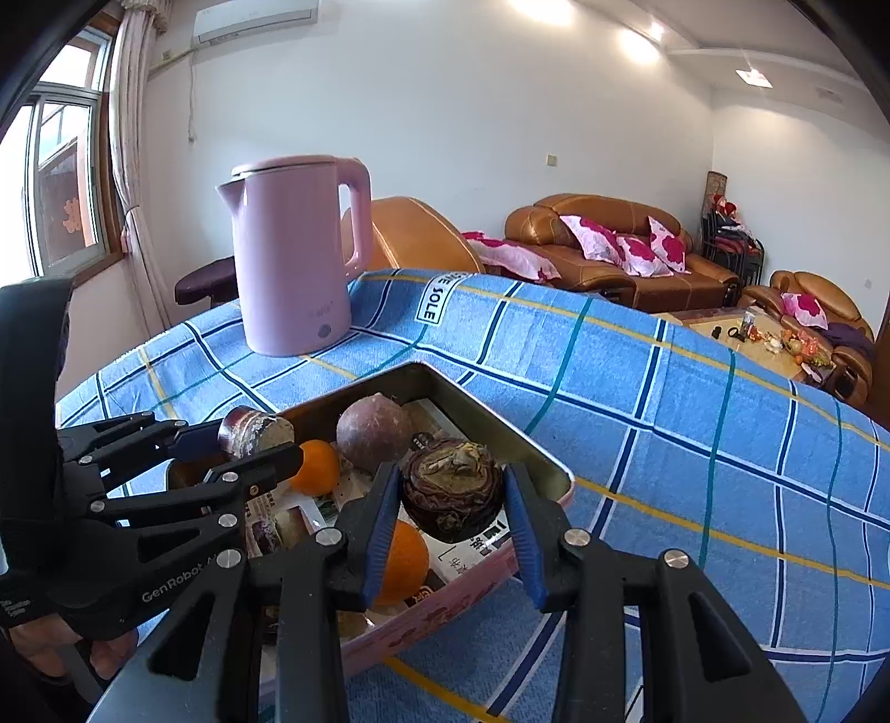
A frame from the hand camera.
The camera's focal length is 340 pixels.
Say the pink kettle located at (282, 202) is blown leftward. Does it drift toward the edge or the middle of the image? The edge.
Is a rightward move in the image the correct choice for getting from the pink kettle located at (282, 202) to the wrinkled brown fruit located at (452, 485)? Yes.
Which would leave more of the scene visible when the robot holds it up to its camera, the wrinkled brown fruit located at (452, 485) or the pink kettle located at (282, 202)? The wrinkled brown fruit.
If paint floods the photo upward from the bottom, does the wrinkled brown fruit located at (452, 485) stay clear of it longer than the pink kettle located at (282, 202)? No.
